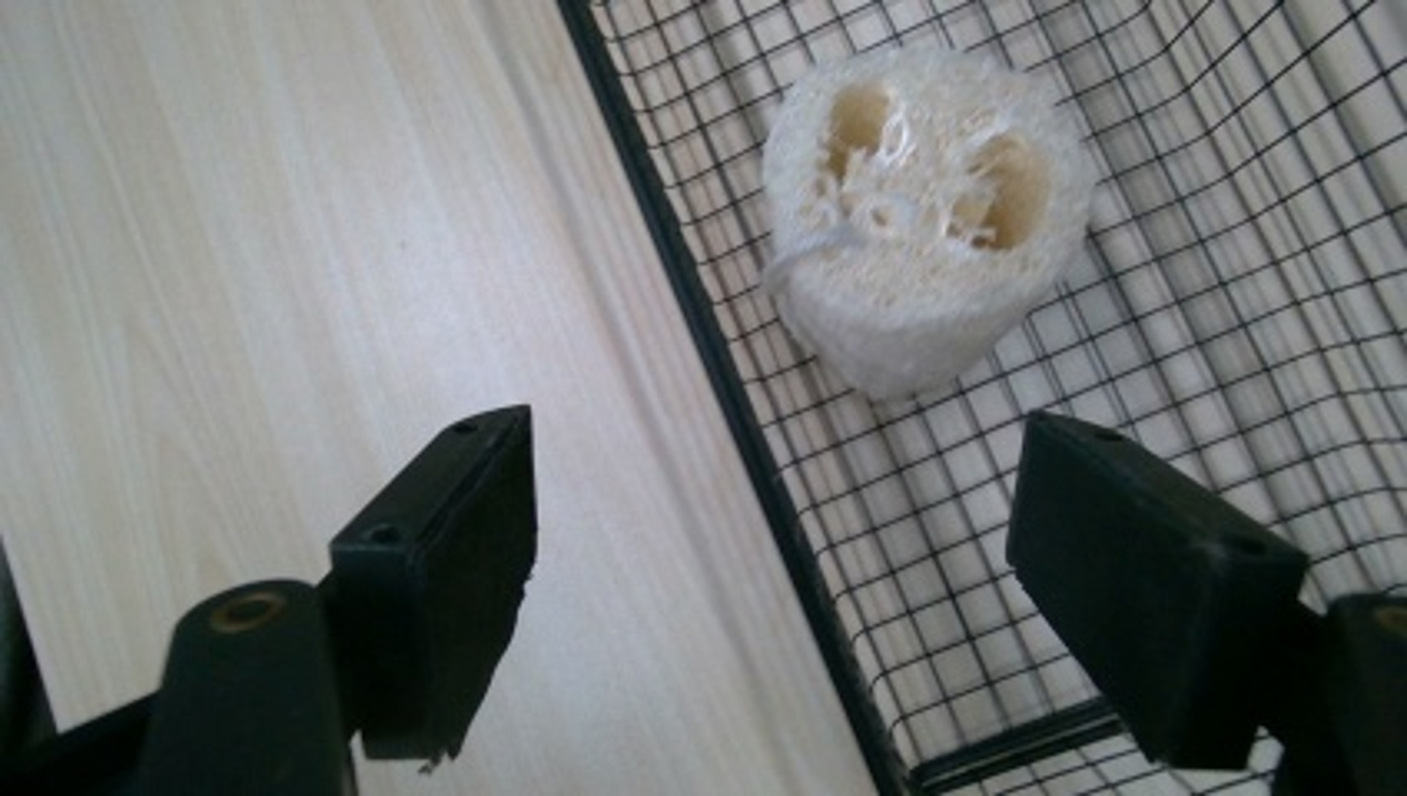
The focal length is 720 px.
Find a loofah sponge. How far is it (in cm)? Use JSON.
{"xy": [924, 160], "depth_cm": 13.4}
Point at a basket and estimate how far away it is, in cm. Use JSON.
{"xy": [1212, 339], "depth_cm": 19.9}
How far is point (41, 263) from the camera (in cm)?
25.2
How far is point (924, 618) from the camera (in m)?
0.205
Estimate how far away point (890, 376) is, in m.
0.158
